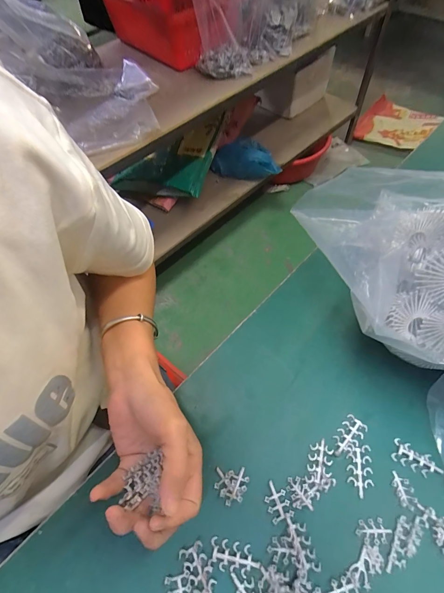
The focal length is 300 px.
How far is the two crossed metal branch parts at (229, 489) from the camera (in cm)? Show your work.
Opposite edges: (230, 470), (230, 506)
True span ≈ 3.2 cm
Span in the image = 506 − 470 = 36 px
Distance from the camera = focal length × true span ÷ span in the image = 300 × 3.2 ÷ 36 = 26.7 cm
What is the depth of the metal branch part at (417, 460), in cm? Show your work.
Opposite edges: (394, 444), (443, 471)
True span ≈ 5.1 cm
Span in the image = √((443 − 394)² + (471 − 444)²) = 56 px
Distance from the camera = focal length × true span ÷ span in the image = 300 × 5.1 ÷ 56 = 27.3 cm
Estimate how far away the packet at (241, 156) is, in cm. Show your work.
Opposite edges: (210, 168), (280, 168)
True span ≈ 28.3 cm
Span in the image = 280 − 210 = 70 px
Distance from the camera = focal length × true span ÷ span in the image = 300 × 28.3 ÷ 70 = 121.3 cm
